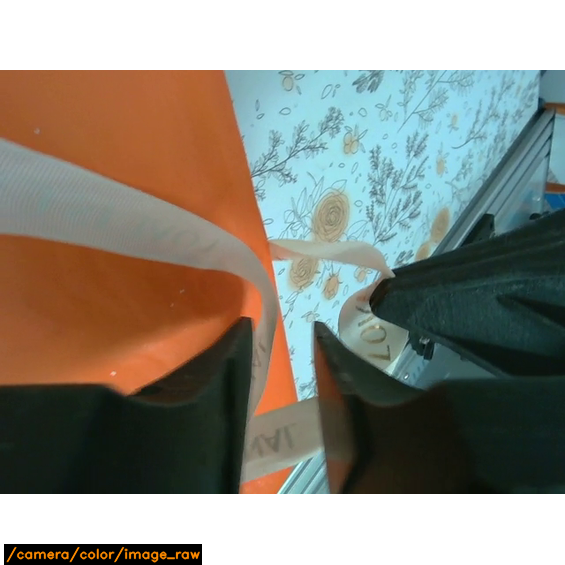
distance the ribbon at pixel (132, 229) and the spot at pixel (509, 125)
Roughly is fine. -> 0.47 m
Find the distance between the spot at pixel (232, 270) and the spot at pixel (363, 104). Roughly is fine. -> 0.16 m
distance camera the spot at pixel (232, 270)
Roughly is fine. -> 0.16 m
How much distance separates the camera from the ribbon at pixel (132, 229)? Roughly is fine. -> 0.13 m
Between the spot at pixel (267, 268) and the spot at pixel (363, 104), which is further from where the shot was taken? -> the spot at pixel (363, 104)
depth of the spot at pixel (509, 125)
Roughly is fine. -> 0.41 m
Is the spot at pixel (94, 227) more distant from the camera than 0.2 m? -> no
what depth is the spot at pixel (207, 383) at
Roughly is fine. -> 0.08 m
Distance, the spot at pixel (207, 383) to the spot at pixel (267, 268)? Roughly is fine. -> 0.10 m
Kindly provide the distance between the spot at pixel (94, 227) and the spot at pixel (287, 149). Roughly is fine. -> 0.12 m
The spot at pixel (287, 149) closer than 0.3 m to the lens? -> yes
